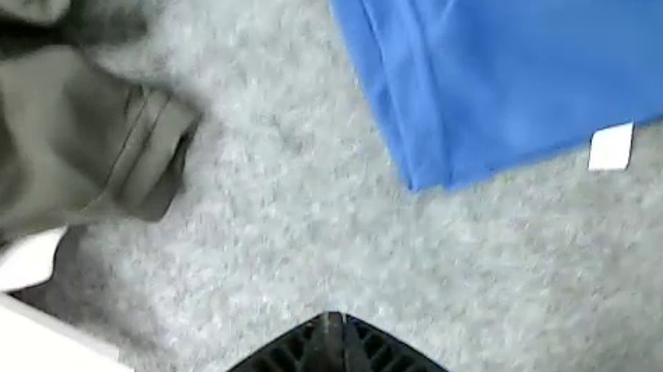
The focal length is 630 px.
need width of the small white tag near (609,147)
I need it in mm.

15 mm

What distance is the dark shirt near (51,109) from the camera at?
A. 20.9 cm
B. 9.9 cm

A

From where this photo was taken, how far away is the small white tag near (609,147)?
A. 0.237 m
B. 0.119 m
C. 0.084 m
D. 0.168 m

A

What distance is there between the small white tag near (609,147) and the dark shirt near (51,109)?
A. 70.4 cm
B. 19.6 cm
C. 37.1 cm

B

